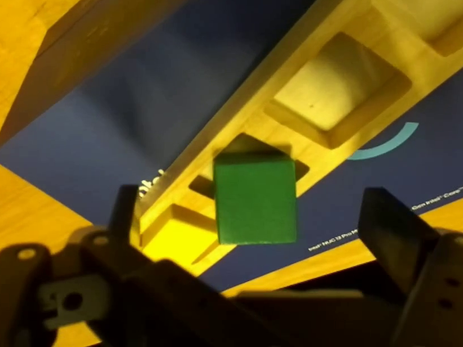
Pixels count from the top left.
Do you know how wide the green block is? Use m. 0.032 metres
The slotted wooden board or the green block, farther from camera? The green block
